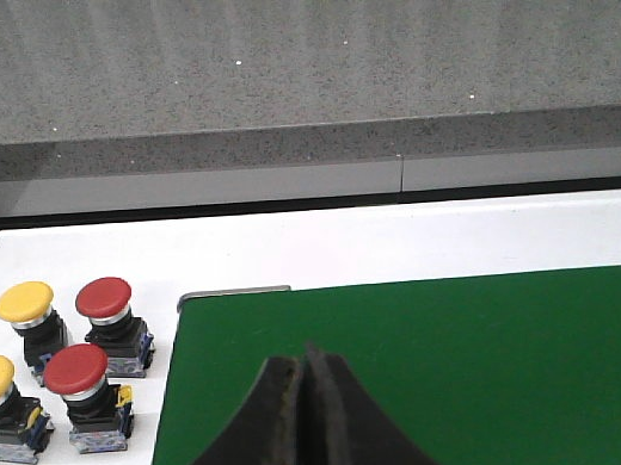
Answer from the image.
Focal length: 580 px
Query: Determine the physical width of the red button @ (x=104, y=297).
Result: 3.7 cm
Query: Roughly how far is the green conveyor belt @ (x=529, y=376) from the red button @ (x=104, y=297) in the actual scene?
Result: 27.7 cm
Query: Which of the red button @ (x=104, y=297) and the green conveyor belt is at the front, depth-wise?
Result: the green conveyor belt
